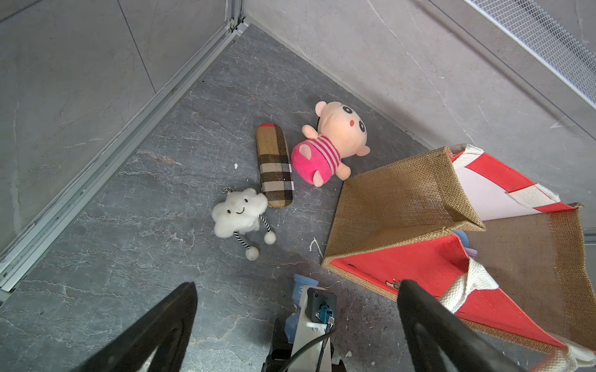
Distance from the claw tips to the canvas bag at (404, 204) is estimated at 27.2 centimetres.
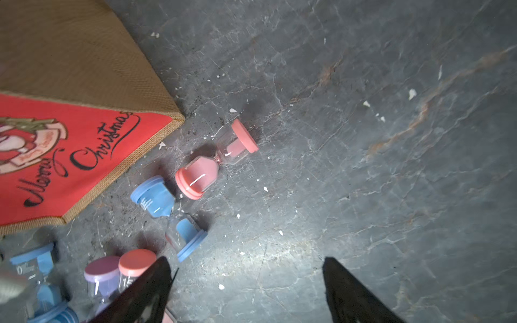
Distance from the claw tips to the pink hourglass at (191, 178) is estimated at 14.3 centimetres.
